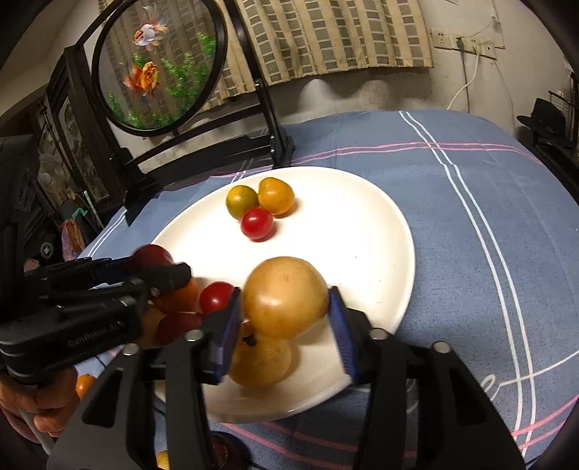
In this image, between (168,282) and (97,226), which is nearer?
(168,282)

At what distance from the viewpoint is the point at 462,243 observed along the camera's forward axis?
0.137m

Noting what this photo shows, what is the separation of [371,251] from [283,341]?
0.303ft

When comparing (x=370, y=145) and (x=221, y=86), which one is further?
(x=221, y=86)

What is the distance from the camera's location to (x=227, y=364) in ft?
0.233

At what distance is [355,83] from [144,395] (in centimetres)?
99.0

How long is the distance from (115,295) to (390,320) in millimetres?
137

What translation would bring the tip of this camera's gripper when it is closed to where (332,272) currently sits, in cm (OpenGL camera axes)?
(3.4, 0.9, -3.7)

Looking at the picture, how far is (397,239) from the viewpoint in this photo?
139 millimetres

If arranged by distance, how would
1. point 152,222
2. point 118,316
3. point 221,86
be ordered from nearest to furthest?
point 118,316, point 152,222, point 221,86

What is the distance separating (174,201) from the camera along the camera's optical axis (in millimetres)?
355

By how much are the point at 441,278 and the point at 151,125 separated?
46.4cm

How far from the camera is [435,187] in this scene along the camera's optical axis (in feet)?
0.611

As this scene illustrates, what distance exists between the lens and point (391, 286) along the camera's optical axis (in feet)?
0.399

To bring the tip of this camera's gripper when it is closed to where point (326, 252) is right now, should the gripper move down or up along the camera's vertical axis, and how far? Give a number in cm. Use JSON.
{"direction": "up", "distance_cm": 2.3}

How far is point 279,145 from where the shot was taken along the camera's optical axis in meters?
0.306

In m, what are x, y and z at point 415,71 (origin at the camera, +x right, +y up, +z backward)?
(0.508, 0.650, -0.583)

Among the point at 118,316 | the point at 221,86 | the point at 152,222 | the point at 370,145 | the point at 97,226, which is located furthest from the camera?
the point at 97,226

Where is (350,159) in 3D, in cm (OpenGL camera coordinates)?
(8.3, 10.0, -27.1)

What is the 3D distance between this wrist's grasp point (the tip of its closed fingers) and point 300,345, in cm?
3.4

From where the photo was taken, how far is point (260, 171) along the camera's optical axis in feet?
1.159

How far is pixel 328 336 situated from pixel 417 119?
38.4cm

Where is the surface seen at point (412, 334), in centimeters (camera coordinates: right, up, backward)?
(7.8, -6.1, -11.2)

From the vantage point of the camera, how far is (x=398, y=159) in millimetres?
237

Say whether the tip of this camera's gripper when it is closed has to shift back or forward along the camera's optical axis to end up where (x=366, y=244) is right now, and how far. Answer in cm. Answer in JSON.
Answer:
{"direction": "forward", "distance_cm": 3.6}

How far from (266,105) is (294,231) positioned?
0.639 feet

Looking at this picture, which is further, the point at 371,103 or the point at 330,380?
the point at 371,103
